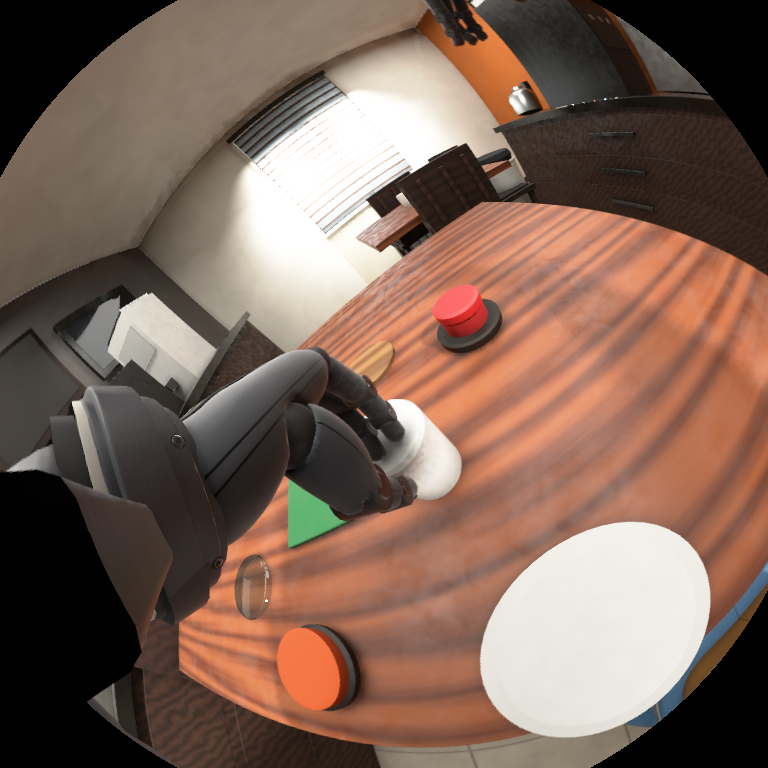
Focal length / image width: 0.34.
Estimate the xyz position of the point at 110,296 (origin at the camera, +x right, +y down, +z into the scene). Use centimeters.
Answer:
(-237.7, -76.1, 129.3)

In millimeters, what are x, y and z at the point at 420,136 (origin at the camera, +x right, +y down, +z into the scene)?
(410, -2783, 2003)

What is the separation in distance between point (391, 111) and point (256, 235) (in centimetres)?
209.4

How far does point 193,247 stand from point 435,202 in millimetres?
2835

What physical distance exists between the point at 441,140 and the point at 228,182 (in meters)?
2.43

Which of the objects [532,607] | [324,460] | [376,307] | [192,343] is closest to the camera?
[324,460]

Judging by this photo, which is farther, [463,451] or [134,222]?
[134,222]

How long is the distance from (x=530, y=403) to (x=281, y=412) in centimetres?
23.8

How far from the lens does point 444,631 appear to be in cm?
14.6

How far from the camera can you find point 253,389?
3.01 inches

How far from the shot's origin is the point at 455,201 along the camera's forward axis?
0.95m

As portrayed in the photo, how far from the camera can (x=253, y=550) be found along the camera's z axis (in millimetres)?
359

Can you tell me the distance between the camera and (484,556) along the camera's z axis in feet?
0.57

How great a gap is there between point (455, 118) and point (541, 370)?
3575mm

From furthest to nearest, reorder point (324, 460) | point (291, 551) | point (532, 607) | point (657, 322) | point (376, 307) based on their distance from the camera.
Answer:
point (376, 307), point (291, 551), point (657, 322), point (532, 607), point (324, 460)

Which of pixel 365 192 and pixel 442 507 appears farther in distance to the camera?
pixel 365 192

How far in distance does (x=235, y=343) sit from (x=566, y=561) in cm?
189.1

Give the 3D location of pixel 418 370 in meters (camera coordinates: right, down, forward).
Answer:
(0.050, -0.020, 0.379)

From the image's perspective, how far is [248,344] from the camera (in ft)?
5.59

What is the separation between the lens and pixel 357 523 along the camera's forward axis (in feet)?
0.91

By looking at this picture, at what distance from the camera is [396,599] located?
0.19 m

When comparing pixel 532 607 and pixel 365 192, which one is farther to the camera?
pixel 365 192

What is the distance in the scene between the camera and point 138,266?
181.3 centimetres
